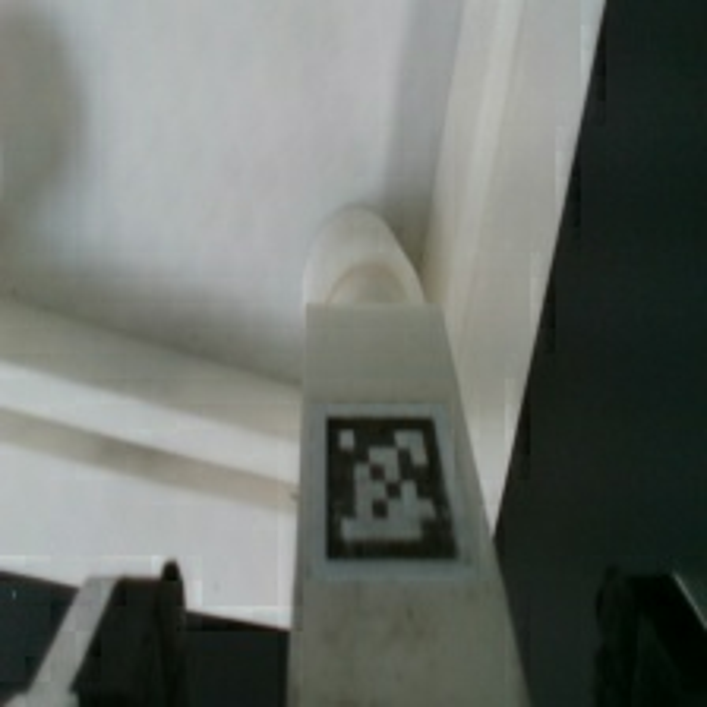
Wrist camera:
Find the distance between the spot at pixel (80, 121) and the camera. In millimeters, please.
133 millimeters
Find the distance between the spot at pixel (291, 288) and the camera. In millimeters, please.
150 millimeters
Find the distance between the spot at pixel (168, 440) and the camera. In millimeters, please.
127 millimeters
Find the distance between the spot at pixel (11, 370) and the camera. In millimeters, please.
119 millimeters
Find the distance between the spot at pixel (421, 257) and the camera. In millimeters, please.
155 millimeters
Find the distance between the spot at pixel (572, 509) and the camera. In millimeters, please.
185 millimeters
